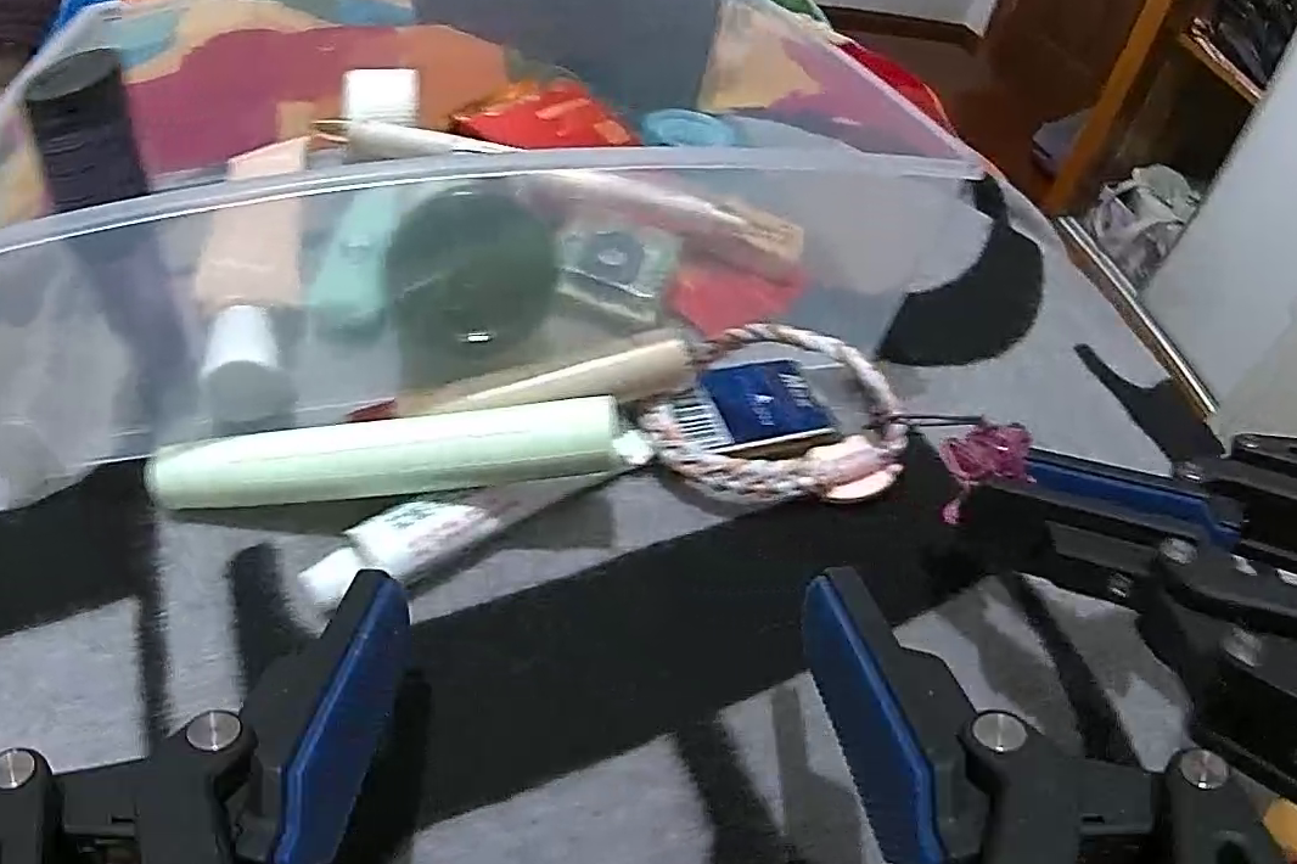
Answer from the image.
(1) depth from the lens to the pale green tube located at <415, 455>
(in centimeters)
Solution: 14.4 cm.
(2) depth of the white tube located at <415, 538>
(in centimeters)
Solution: 14.5 cm.
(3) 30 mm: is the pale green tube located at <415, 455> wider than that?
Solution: No.
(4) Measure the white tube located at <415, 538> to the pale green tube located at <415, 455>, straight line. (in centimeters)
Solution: ~1.7 cm
